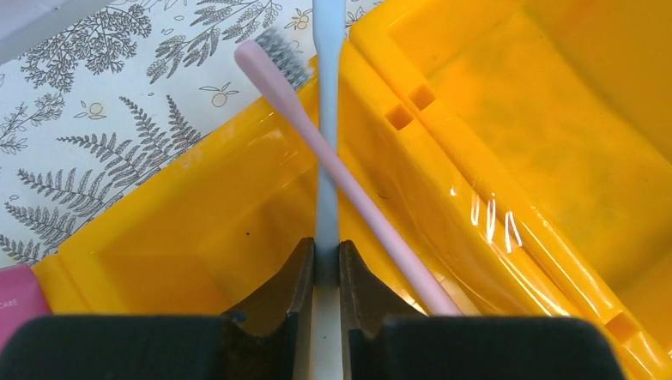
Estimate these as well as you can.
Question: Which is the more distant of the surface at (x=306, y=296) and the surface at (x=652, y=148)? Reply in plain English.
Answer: Of the two, the surface at (x=306, y=296) and the surface at (x=652, y=148), the farther is the surface at (x=652, y=148).

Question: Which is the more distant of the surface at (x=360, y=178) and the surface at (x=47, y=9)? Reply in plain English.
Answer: Of the two, the surface at (x=360, y=178) and the surface at (x=47, y=9), the farther is the surface at (x=47, y=9).

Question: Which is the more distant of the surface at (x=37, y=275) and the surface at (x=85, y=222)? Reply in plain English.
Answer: Of the two, the surface at (x=37, y=275) and the surface at (x=85, y=222), the farther is the surface at (x=85, y=222).

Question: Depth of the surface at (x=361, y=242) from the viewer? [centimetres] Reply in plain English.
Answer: Measured from the camera, the surface at (x=361, y=242) is 19 cm away.

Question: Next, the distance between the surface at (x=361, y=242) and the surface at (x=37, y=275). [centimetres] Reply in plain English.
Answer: From the surface at (x=361, y=242) to the surface at (x=37, y=275) it is 13 cm.

